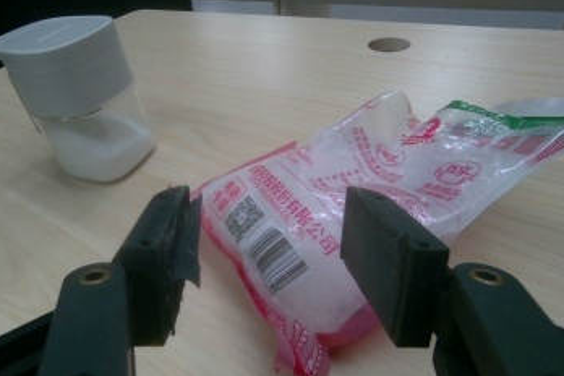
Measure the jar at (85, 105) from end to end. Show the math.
True size ≈ 14.1 cm
Opposite edges: (43, 20), (121, 177)
Size in the image = sqrt((121 - 43)^2 + (177 - 20)^2) = 175 px
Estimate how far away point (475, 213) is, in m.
0.156
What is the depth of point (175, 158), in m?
0.319
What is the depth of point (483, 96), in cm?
32.3
